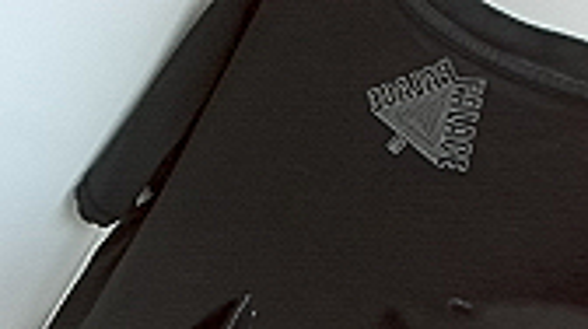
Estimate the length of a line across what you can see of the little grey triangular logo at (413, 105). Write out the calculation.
Physical size ≈ 6.7 cm
Opposite edges: (367, 96), (477, 119)
Size in the image = √((477 - 367)² + (119 - 96)²) = 112 px
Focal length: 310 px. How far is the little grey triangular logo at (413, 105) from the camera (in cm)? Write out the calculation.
Depth = focal length · physical size / size in the image = 310 · 6.7 / 112 = 18.5 cm
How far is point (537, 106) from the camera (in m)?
0.17
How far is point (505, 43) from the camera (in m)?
0.17
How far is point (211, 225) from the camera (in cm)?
27.5
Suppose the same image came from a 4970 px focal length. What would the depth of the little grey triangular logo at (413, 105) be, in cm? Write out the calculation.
Depth = focal length · physical size / size in the image = 4970 · 6.7 / 112 = 297.3 cm
